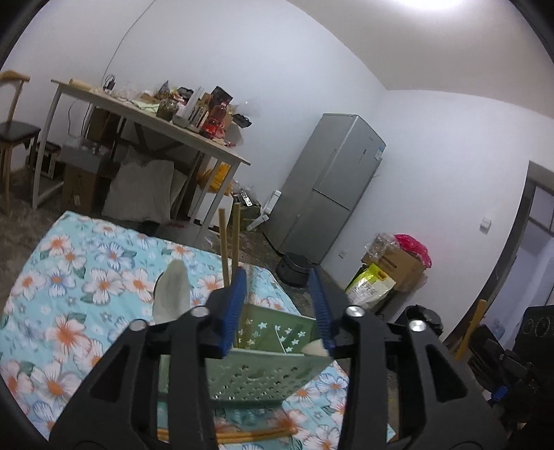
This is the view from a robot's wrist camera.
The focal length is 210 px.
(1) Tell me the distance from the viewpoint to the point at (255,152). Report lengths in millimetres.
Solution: roughly 2211 millimetres
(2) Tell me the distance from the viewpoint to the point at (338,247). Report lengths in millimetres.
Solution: roughly 2387 millimetres
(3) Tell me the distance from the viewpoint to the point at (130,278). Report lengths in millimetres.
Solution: roughly 271 millimetres
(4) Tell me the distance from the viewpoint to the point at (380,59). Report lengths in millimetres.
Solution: roughly 1909 millimetres
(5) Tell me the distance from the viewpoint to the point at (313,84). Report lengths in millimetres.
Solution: roughly 2093 millimetres
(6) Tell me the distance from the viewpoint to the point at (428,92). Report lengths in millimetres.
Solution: roughly 1822 millimetres
